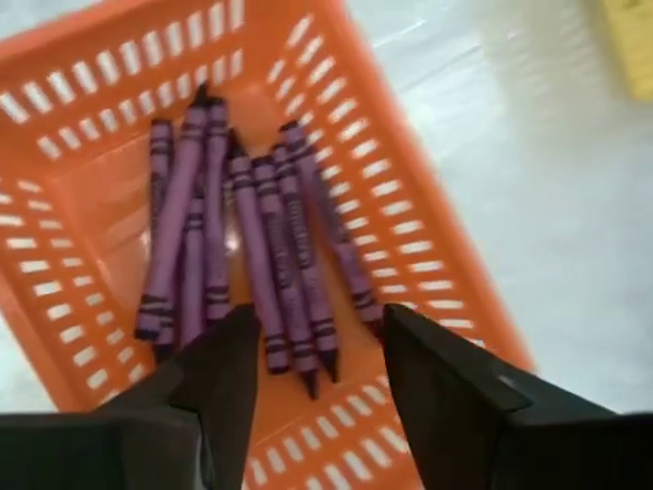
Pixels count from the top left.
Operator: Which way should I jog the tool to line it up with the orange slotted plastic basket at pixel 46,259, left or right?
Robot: left
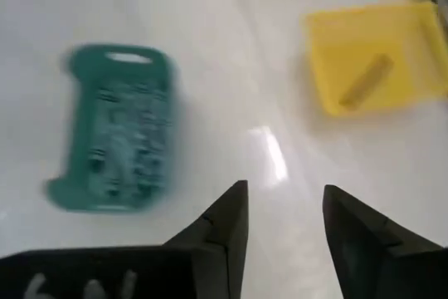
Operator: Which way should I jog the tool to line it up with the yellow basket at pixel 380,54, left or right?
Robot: right
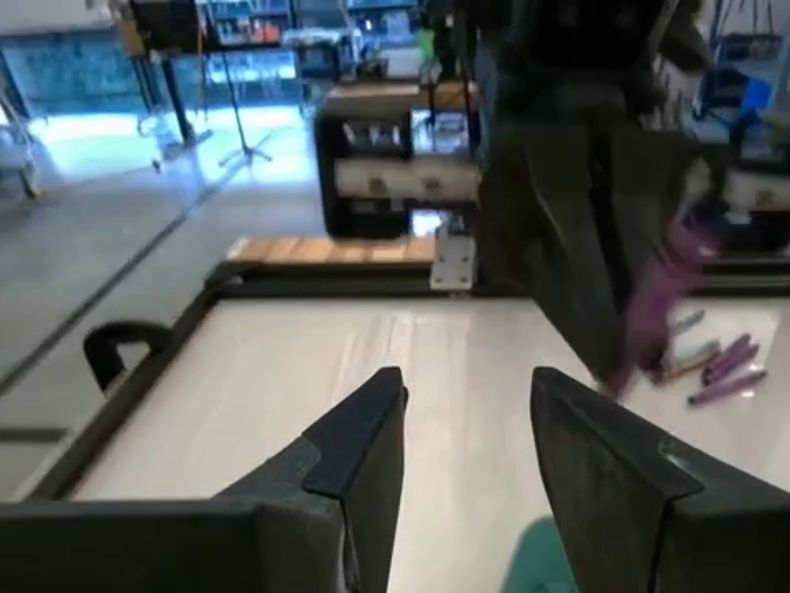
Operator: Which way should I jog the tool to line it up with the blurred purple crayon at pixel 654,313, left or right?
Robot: right
